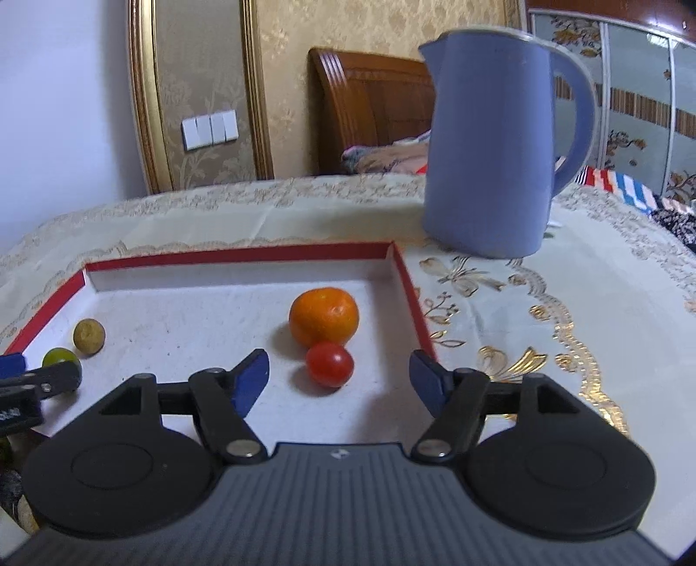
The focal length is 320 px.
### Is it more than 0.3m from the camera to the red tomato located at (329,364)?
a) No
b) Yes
a

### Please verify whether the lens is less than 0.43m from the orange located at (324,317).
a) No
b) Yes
b

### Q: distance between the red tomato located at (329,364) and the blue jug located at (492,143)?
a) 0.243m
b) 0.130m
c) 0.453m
a

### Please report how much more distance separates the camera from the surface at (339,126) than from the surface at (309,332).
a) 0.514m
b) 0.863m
b

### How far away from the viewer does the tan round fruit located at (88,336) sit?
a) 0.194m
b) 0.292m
a

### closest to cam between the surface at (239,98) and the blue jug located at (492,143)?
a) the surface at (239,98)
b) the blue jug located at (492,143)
b

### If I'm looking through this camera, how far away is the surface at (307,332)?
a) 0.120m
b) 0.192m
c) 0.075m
b

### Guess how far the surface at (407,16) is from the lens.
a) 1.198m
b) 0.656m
a

